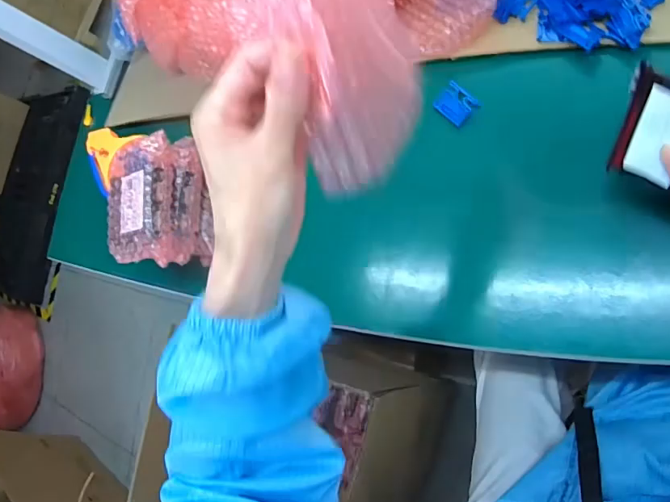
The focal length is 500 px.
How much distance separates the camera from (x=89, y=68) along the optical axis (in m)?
0.69

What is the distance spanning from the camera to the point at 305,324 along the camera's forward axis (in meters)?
0.29

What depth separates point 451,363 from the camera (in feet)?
3.57

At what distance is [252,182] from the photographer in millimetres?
235

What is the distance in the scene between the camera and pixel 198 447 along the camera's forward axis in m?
0.31

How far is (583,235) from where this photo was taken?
1.197 ft

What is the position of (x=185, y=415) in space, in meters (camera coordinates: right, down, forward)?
(-0.094, 0.110, 0.303)

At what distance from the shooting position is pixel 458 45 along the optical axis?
415 millimetres

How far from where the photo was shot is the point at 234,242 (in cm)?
24.7

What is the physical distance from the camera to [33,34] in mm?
588
